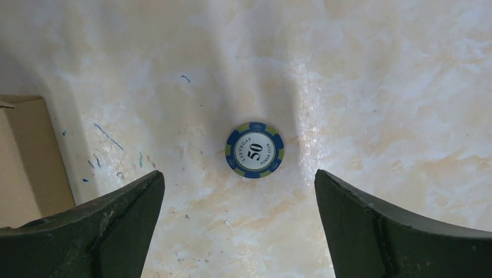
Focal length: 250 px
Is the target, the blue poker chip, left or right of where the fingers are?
right
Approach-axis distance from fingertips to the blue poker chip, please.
approx. 28 mm
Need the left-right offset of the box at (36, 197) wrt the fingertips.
left 121 mm
